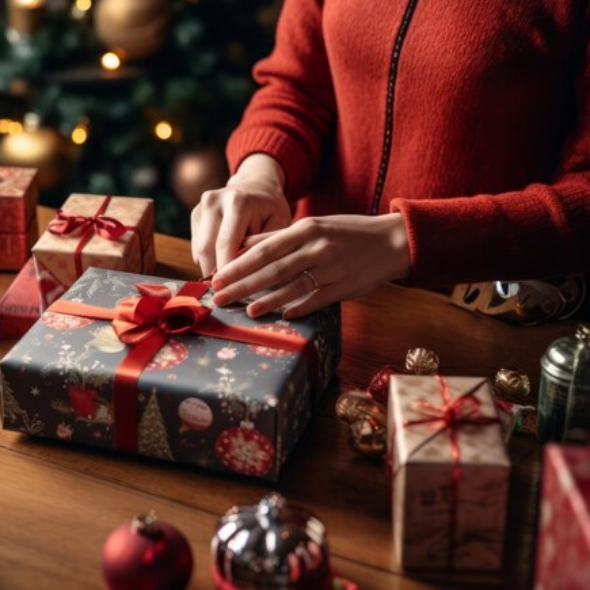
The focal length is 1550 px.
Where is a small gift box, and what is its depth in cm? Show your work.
Location: (168, 375)
Edge pixels: (0, 364), (326, 385)
Span in pixels = sqrt((326 - 0)^2 + (385 - 364)^2) = 327 px
True span ≈ 22.1 cm
Distance from the camera = focal length * true span / span in pixels = 1550 * 22.1 / 327 = 104.8 cm
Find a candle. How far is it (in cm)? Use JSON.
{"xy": [25, 4], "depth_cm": 193.4}
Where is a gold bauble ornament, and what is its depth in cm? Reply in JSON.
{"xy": [132, 18], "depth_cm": 187.7}
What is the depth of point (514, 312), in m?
1.164
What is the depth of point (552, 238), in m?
1.145
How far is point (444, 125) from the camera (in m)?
1.236
